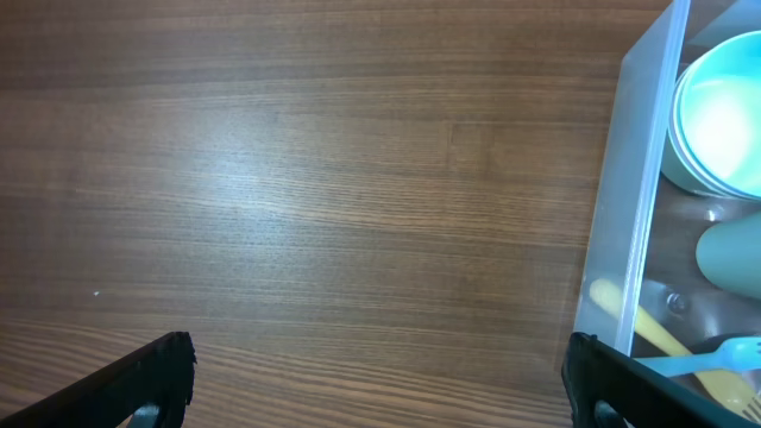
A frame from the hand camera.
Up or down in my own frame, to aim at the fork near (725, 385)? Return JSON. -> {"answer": "down"}
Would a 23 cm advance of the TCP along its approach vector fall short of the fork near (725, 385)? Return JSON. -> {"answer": false}
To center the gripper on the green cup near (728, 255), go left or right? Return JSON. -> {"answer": "right"}
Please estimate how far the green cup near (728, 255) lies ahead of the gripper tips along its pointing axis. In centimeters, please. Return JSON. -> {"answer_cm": 16.6}
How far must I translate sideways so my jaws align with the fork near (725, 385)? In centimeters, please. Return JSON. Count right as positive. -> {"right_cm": 26.7}
